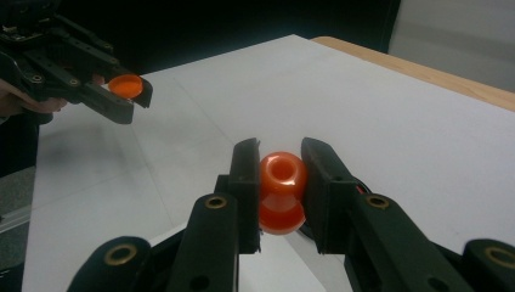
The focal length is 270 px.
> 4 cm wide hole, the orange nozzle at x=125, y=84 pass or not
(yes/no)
yes
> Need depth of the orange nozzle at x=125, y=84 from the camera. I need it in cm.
Roughly 22.0 cm from the viewpoint.
